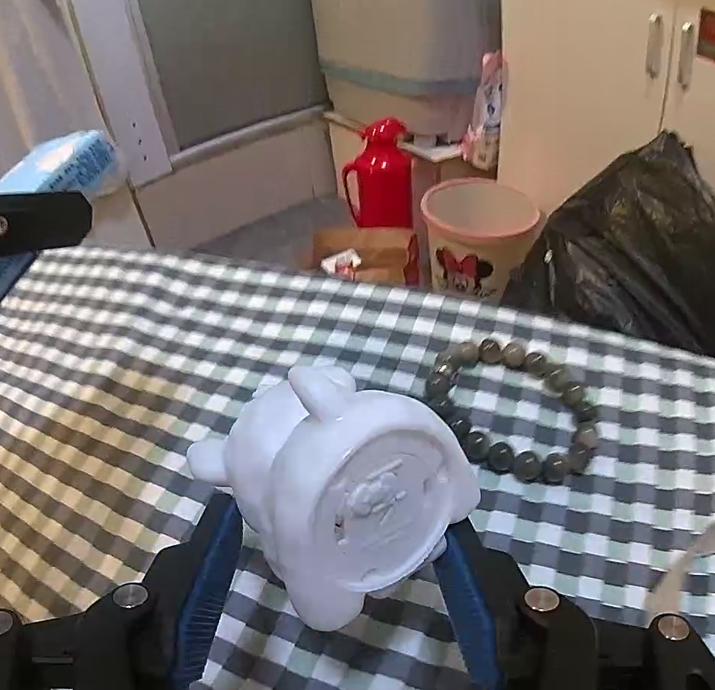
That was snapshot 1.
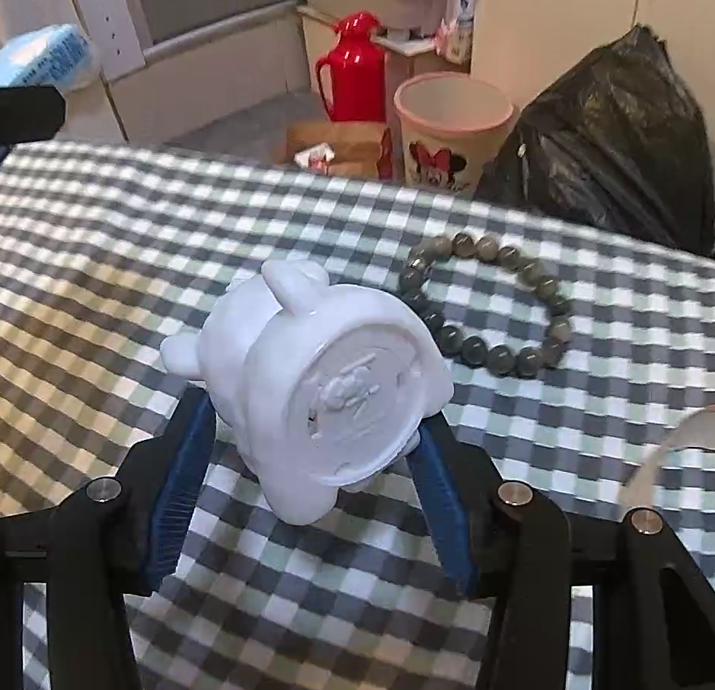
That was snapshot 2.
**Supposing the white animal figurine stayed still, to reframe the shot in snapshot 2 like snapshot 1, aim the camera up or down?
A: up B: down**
A

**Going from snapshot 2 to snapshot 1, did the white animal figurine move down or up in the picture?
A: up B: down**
B

